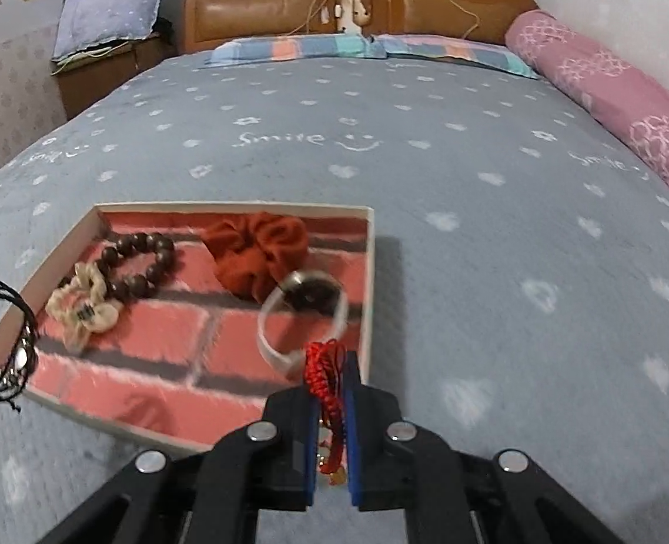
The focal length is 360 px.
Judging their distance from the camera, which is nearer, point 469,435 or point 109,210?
point 469,435

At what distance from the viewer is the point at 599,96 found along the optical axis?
0.716 meters

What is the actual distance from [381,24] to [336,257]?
154.8 centimetres

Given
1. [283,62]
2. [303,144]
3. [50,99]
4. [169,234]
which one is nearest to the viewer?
[169,234]

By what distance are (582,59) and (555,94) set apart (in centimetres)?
19.5

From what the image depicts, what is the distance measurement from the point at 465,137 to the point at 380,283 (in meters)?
0.403

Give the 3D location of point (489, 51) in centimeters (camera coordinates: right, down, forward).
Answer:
(62.0, -86.9, 114.6)

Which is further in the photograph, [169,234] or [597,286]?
[169,234]

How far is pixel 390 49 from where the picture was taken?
115.9cm

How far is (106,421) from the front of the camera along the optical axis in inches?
7.02

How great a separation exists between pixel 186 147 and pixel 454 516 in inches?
25.19

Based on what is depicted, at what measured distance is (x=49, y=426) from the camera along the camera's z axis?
19.6 cm

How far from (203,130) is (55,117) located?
5.243ft

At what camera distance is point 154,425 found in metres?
0.208

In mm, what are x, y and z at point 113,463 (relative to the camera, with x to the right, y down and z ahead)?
(-147, 130, 185)

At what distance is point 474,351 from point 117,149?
0.693 meters

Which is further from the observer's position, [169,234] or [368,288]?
[169,234]

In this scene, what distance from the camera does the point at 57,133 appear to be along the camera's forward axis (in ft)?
2.405

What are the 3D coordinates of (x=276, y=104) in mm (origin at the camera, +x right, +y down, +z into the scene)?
(-124, -361, 717)

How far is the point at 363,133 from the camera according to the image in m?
0.575

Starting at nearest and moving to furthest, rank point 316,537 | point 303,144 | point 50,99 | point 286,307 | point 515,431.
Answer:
1. point 316,537
2. point 515,431
3. point 286,307
4. point 303,144
5. point 50,99

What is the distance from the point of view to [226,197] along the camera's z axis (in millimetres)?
420

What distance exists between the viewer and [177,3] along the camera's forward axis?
1380 millimetres
